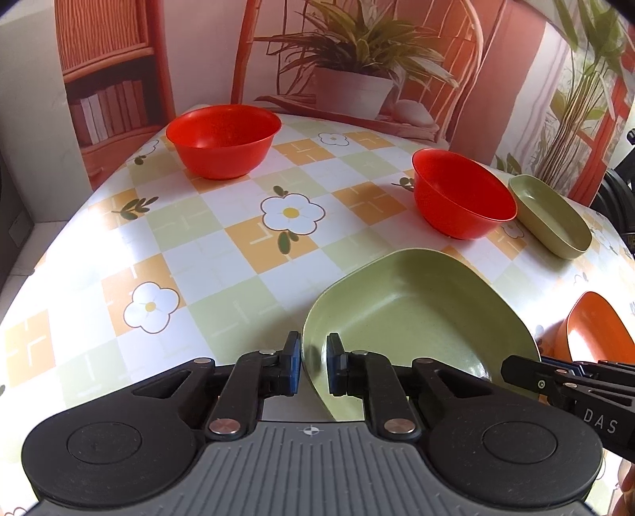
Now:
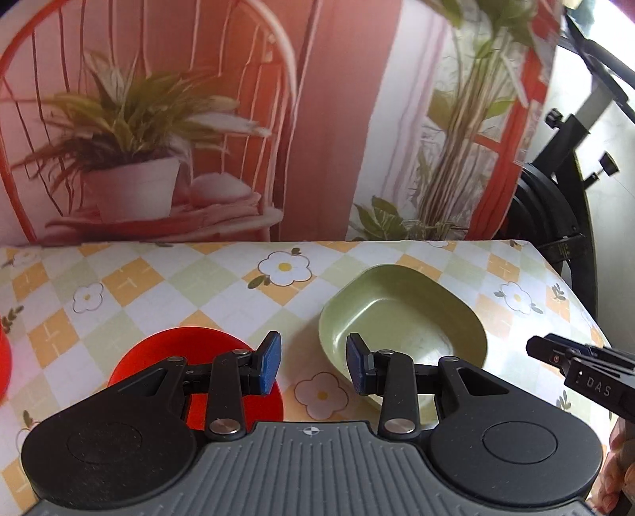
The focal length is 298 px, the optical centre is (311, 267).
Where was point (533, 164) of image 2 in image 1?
[615, 169]
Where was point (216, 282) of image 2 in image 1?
hidden
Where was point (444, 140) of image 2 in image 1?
[558, 127]
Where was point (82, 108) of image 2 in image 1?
[340, 20]
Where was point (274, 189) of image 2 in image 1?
[448, 127]
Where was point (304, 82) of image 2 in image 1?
[485, 60]
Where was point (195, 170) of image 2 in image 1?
[402, 94]
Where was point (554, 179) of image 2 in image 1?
[629, 185]
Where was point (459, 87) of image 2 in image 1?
[572, 92]
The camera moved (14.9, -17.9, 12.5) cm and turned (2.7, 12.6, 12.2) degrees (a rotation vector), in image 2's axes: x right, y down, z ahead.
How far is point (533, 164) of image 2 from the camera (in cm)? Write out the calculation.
Match in image 1: (615, 169)
Lens distortion: too large to triangulate
Estimated depth ≈ 55.6 cm
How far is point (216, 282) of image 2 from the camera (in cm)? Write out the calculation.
Match in image 1: hidden, so can't triangulate
Estimated depth ≈ 29.4 cm
